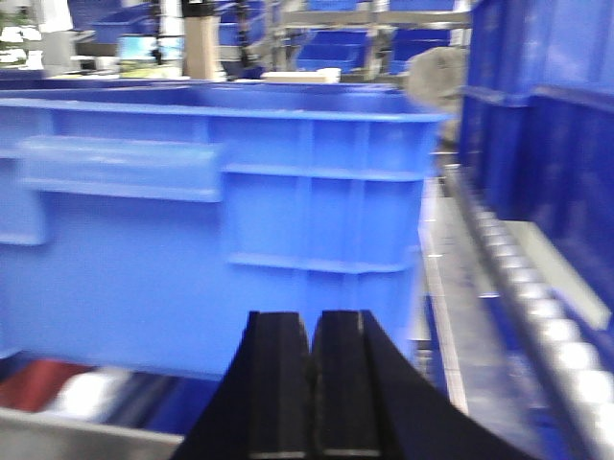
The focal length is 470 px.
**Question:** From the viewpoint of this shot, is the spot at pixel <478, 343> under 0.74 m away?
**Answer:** yes

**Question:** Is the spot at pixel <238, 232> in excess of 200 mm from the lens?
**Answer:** yes

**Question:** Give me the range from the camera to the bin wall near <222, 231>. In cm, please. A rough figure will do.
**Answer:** around 25 cm

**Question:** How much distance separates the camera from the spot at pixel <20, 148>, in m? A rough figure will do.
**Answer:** around 0.24 m

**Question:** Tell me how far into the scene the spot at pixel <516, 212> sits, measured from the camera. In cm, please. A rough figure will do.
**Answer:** around 66 cm

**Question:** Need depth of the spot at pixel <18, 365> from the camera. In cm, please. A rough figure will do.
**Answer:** around 32 cm

